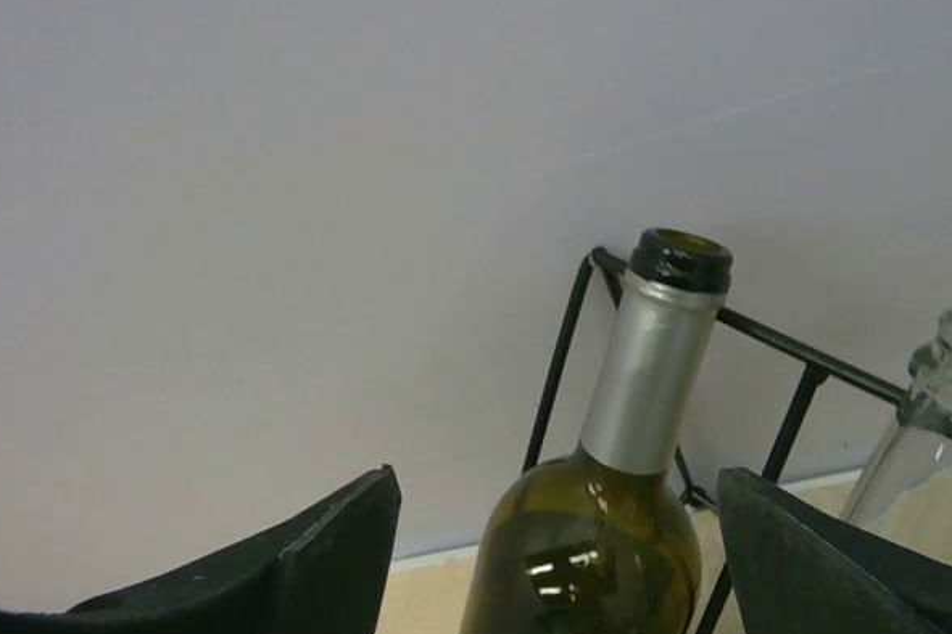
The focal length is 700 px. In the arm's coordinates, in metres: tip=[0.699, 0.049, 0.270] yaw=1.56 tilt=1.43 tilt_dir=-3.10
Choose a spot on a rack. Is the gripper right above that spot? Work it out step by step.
Rack: pixel (757, 330)
Spot straight below the gripper: (655, 594)
Gap right in the picture ≈ 0.045 m
Gap up in the picture ≈ 0.058 m
Picture right, in the arm's axes = (cos(yaw), sin(yaw)) = (cos(1.56), sin(1.56)) = (0.011, 1.000)
Picture up, in the arm's axes = (-sin(yaw), cos(yaw)) = (-1.000, 0.011)
Move = gap right · picture right + gap up · picture up = 0.045 · (0.011, 1.000) + 0.058 · (-1.000, 0.011) = (-0.058, 0.046) m
New position = tip + move = (0.699, 0.049) + (-0.058, 0.046) = (0.641, 0.095) m
Length of the move = √((-0.058)² + 0.046²) = 0.074 m
Lined up (within 0.02 m)? 0.074 ≥ 0.02, so no
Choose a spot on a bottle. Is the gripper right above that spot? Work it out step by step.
Bottle: pixel (938, 494)
Spot straight below the gripper: (655, 594)
Gap right in the picture ≈ 0.076 m
Gap up in the picture ≈ 0.001 m
Picture right, in the arm's axes = (cos(yaw), sin(yaw)) = (cos(1.56), sin(1.56)) = (0.011, 1.000)
Picture up, in the arm's axes = (-sin(yaw), cos(yaw)) = (-1.000, 0.011)
Move = gap right · picture right + gap up · picture up = 0.076 · (0.011, 1.000) + 0.001 · (-1.000, 0.011) = (0.000, 0.076) m
New position = tip + move = (0.699, 0.049) + (0.000, 0.076) = (0.699, 0.125) m
Length of the move = √(0.000² + 0.076²) = 0.076 m
Lined up (within 0.02 m)? 0.076 ≥ 0.02, so no
